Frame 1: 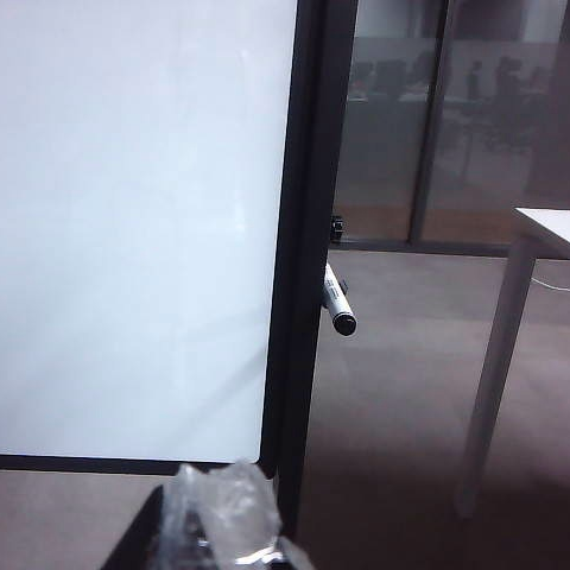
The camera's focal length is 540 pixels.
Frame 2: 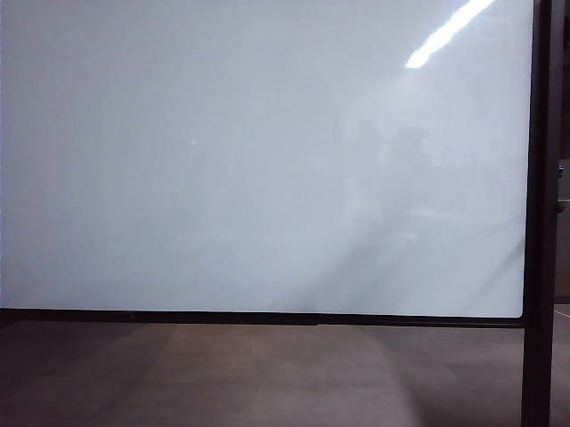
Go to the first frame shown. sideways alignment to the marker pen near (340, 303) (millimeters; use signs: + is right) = 89
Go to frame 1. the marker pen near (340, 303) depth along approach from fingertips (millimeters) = 268
